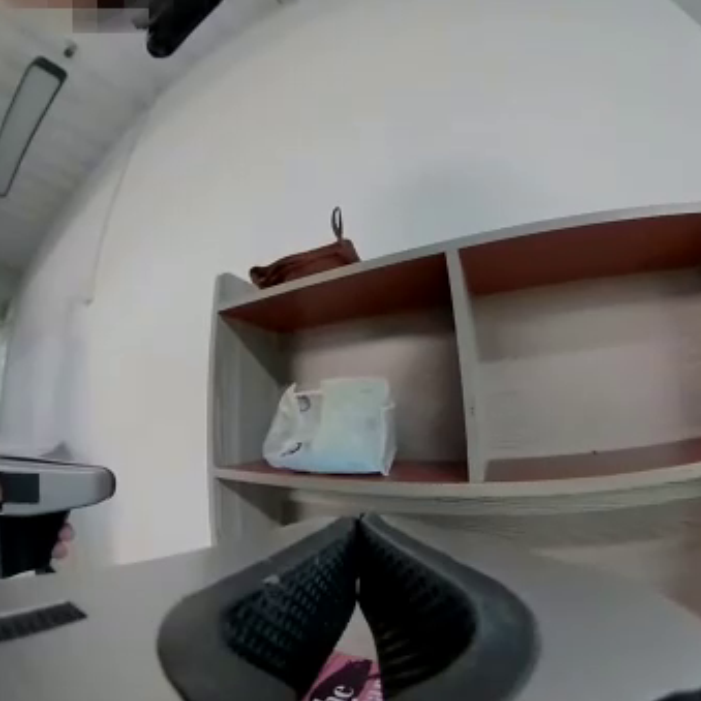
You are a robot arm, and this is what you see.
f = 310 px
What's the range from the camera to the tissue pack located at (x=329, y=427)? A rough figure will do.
31 centimetres
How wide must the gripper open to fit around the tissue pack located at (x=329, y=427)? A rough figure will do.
10 centimetres
